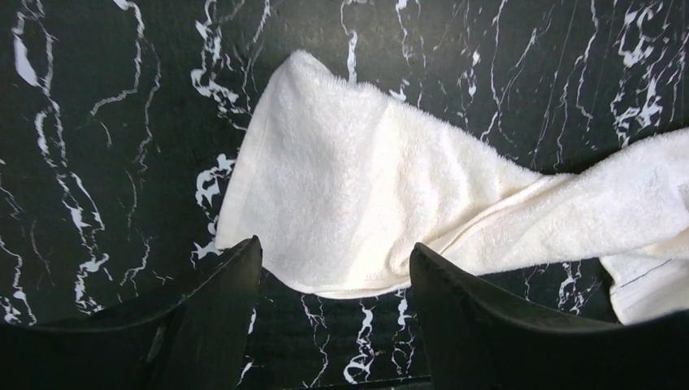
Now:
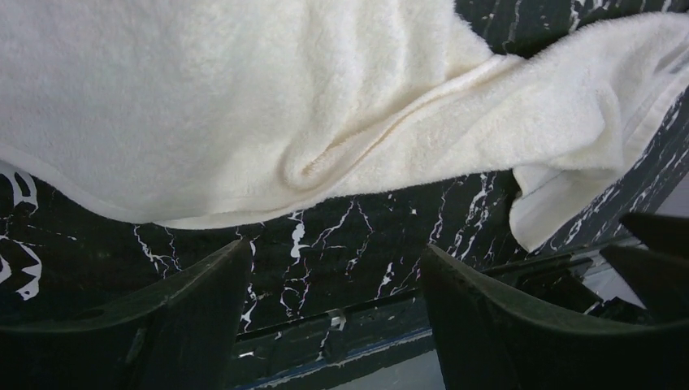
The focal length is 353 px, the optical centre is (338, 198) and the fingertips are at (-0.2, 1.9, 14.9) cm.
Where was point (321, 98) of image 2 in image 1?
[410, 219]
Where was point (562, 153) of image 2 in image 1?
[638, 246]
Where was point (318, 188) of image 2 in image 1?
[410, 274]
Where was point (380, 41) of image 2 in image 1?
[446, 182]
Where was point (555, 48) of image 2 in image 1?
[602, 165]
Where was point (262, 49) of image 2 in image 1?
[373, 197]
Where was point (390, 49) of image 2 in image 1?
[453, 186]
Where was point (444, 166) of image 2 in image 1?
[512, 259]
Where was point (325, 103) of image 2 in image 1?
[412, 222]
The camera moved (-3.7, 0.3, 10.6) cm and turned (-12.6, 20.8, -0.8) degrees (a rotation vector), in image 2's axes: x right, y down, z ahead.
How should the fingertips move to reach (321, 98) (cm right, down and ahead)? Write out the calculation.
Match in image 1: (410, 219)
Lens distortion: small
With the camera's turn undone = (410, 219) rotated by (12.6, -20.8, 0.8) degrees = (280, 140)
Parallax in y = 140 - 98 = 42 px
Pixels from centre = 140 - 198 = -58 px
Depth = (focal length * move down - pixels from centre * move ahead) / parallax = (353 * 0.3 - (-58) * 10.6) / 42 = (105.9 - (-614.8)) / 42 = 720.7 / 42 = 17.2 cm
Right of the camera = (x - centre x) * depth / focal length = (321 - 338) * 17.2 / 353 = -0.8 cm
Down from the camera = (y - centre y) * depth / focal length = (98 - 198) * 17.2 / 353 = -4.9 cm
From the fingertips = (right, down, depth) - fingertips = (-0.8, -4.9, 17.2) - (-0.2, 1.9, 14.9) = (-0.6, -6.8, 2.3) cm
Would the fingertips close on that exact spot? no
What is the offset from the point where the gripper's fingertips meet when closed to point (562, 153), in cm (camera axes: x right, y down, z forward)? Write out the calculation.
Match in image 1: (638, 246)
Lens distortion: small
With the camera's turn undone = (638, 246) rotated by (12.6, -20.8, 0.8) degrees = (462, 168)
Parallax in x = 462 - 562 = -100 px
Pixels from centre = 462 - 338 = 124 px
Depth = (focal length * move right - pixels from centre * move ahead) / parallax = (353 * (-3.7) - 124 * 10.6) / (-100) = (-1306.1 - 1314.4) / (-100) = -2620.5 / (-100) = 26.2 cm
Right of the camera ≈ 16.9 cm
Down from the camera ≈ -3.3 cm
From the fingertips = (right, down, depth) - fingertips = (16.9, -3.3, 26.2) - (-0.2, 1.9, 14.9) = (17.1, -5.2, 11.3) cm
Would the fingertips close on that exact spot? no
